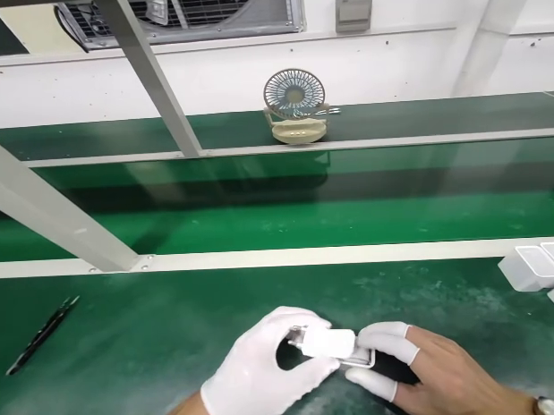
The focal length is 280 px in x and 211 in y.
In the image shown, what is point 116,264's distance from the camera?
0.45 m

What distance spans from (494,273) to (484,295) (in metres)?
0.05

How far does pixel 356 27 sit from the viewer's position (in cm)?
170.0

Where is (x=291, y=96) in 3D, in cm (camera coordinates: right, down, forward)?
(3.9, -35.9, 69.7)

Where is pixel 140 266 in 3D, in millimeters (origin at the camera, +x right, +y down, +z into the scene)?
(-218, 127, 474)

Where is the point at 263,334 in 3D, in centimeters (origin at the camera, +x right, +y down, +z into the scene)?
(-1.2, 15.9, 26.3)

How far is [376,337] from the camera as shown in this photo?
0.814 ft

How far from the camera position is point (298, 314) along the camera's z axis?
0.917 feet

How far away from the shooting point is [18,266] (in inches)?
19.83

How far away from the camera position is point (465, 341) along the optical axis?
29.9 centimetres

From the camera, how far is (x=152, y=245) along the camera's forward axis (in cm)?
52.0

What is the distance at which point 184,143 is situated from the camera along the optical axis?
0.74 metres

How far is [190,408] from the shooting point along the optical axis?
25.5 cm
